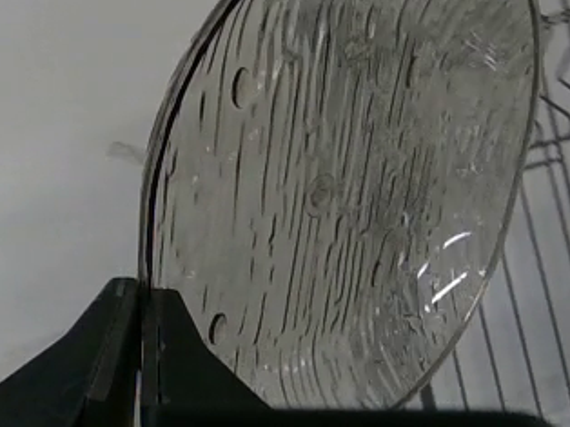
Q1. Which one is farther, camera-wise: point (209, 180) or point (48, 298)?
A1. Point (48, 298).

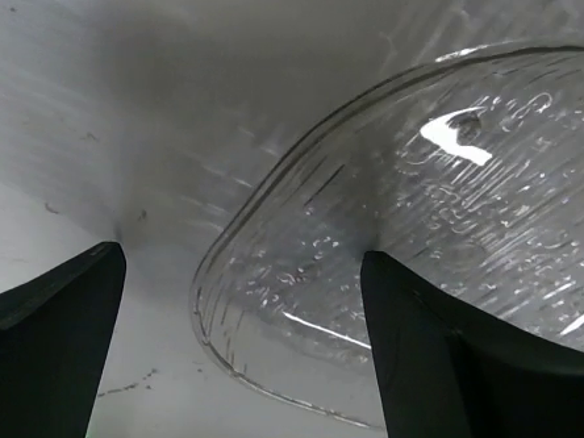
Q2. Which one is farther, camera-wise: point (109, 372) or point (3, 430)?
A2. Point (109, 372).

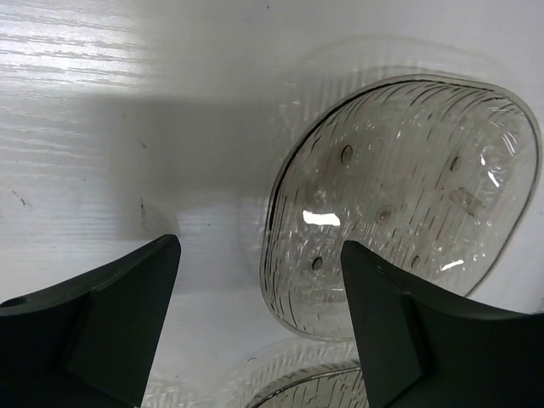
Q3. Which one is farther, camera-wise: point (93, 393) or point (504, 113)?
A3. Point (504, 113).

